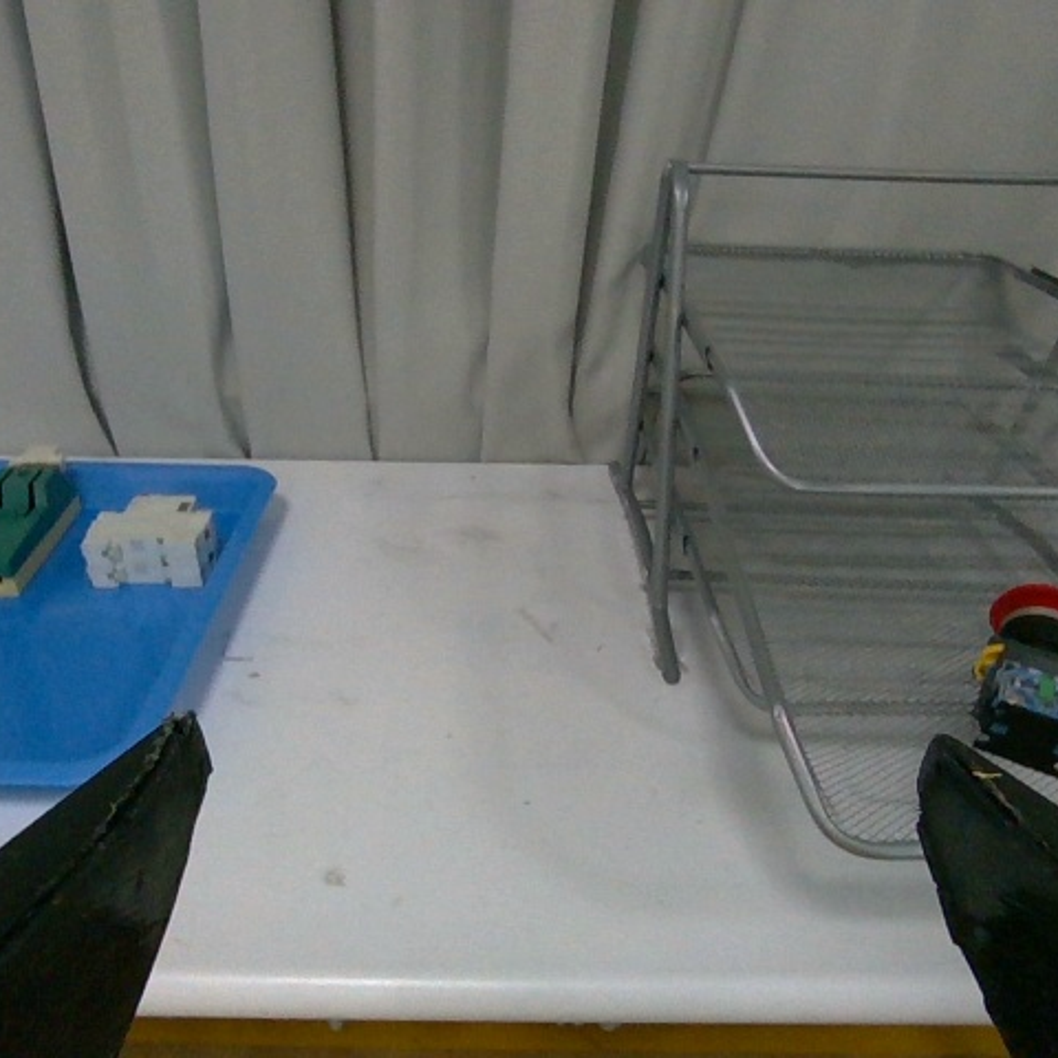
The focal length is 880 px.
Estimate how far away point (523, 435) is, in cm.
70.9
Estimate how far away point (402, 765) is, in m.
0.45
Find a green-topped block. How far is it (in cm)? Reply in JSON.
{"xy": [7, 523], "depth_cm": 58.0}
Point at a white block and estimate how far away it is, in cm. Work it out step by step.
Pixel: (153, 547)
Edges: (84, 541), (217, 541)
Size in pixels = 217 - 84 = 133 px
Real size ≈ 8.1 cm
Depth = focal length × real size / size in pixels = 880 × 8.1 / 133 = 53.6 cm
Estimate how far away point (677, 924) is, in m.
0.37
